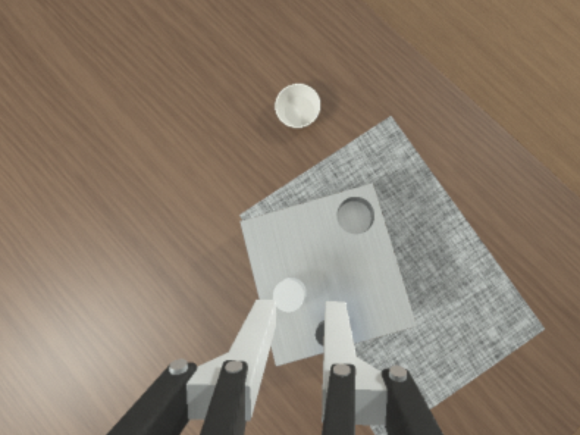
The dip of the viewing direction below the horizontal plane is 81°.
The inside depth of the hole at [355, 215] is 5.1 cm.
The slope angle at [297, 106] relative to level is 1°.
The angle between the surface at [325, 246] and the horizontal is 0°.
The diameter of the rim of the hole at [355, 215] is 4.5 cm.
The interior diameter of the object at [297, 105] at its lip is 5.9 cm.
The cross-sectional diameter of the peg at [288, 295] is 3.4 cm.
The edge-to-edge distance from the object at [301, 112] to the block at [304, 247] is 10.5 cm.
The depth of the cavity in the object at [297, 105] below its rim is 2.2 cm.
